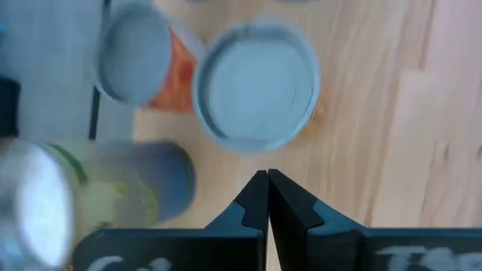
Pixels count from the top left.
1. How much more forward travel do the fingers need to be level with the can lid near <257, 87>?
approx. 1 in
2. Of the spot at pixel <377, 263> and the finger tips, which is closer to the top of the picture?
the finger tips
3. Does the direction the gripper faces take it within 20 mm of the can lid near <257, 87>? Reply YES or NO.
NO
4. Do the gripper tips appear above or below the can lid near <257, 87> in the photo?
below
